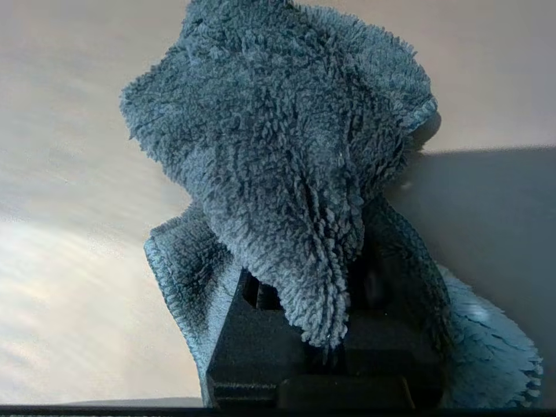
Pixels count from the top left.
Query: In three-dimensional space, how far apart are the point at (x=542, y=220) and the point at (x=57, y=60)?
Options: 0.044 m | 0.095 m | 0.446 m | 0.206 m
Result: 0.206 m
Query: Could you estimate how far the point at (x=542, y=220) is from the camera?
Options: 0.126 m | 0.068 m | 0.233 m | 0.037 m
Result: 0.126 m
Query: What depth would a depth sensor at the camera report for the point at (x=50, y=258)?
Options: 0.019 m | 0.038 m | 0.153 m | 0.076 m
Result: 0.153 m
Query: What distance is the point at (x=131, y=296) from the camera at?
Options: 0.529 m | 0.284 m | 0.987 m | 0.152 m
Result: 0.152 m
Query: Could you check if the point at (x=116, y=233) is closer to the camera than 0.2 m?
Options: Yes | No
Result: Yes
Query: Quick one: depth of the point at (x=39, y=161)?
Options: 0.159 m | 0.098 m
Result: 0.159 m
Query: Tell me how far it is between the point at (x=39, y=161) and the point at (x=131, y=296).
Options: 0.070 m | 0.667 m | 0.149 m | 0.315 m
Result: 0.070 m
